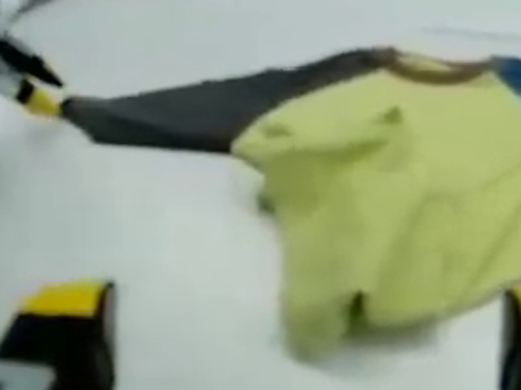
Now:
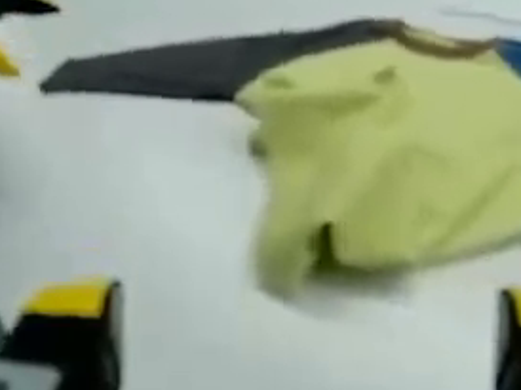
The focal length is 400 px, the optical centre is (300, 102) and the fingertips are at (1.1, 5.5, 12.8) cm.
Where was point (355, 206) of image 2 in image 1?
[377, 260]
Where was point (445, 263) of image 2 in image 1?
[473, 307]
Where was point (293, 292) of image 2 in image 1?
[323, 357]
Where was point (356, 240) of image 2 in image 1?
[384, 298]
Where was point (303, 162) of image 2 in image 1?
[314, 216]
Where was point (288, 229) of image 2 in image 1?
[311, 293]
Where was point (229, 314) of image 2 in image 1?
[256, 383]
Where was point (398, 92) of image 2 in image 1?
[404, 132]
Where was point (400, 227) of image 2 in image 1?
[426, 277]
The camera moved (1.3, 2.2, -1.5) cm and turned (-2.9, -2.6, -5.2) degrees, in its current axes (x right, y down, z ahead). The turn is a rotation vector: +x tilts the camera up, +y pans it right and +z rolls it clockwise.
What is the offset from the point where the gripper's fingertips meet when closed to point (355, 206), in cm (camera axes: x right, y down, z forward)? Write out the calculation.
In image 1: (377, 260)
Lens distortion: too large to triangulate
Estimated depth ≈ 19.2 cm
Right of the camera ≈ 2.8 cm
Down from the camera ≈ 5.2 cm
Offset = (right, down, depth) − fingertips = (2.8, 5.2, 19.2) − (1.1, 5.5, 12.8) = (1.7, -0.3, 6.4) cm
Would the fingertips close on that exact spot? no
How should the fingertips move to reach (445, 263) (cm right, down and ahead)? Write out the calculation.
In image 1: (473, 307)
Lens distortion: too large to triangulate
Estimated depth ≈ 20.9 cm
Right of the camera ≈ 8.5 cm
Down from the camera ≈ 9.4 cm
Offset = (right, down, depth) − fingertips = (8.5, 9.4, 20.9) − (1.1, 5.5, 12.8) = (7.4, 3.9, 8.1) cm
Would the fingertips close on that exact spot? no
